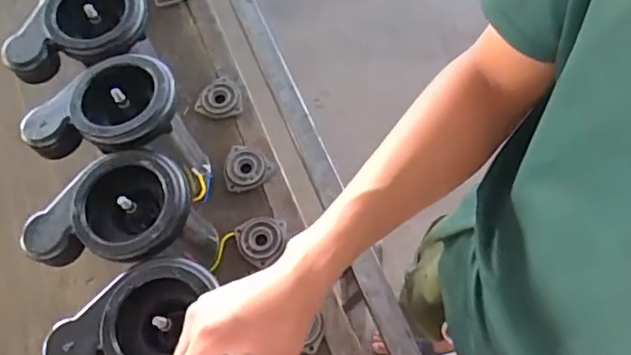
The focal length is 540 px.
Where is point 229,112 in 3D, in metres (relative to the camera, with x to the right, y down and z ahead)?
(-0.129, -0.098, 0.811)

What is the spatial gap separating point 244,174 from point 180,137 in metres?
0.105

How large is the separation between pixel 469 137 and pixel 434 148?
3.3 cm

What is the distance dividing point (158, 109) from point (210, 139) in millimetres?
201

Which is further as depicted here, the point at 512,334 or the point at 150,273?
the point at 150,273

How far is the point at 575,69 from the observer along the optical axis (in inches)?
12.93

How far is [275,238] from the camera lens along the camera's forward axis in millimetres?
701

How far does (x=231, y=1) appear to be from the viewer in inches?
35.83

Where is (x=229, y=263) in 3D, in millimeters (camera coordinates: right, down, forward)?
(-115, 115, 718)

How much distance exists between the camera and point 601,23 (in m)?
0.301

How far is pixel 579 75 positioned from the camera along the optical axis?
1.067 feet

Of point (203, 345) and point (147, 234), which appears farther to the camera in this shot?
point (147, 234)

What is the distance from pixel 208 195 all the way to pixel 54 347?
27.6 centimetres

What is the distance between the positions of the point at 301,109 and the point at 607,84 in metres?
0.544

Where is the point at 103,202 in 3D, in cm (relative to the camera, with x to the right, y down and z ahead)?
(-22.3, 2.7, 57.1)

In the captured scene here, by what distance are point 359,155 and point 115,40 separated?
1598 millimetres

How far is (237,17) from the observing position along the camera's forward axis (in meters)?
0.902

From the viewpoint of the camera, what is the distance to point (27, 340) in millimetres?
711

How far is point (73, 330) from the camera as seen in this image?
0.515 metres

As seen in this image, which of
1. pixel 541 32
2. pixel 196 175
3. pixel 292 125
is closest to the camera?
pixel 541 32

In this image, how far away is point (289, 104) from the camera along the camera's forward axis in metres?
0.814

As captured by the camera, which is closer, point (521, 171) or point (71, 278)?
point (521, 171)

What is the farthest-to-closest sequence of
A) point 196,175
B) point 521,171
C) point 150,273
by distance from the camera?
point 196,175
point 150,273
point 521,171
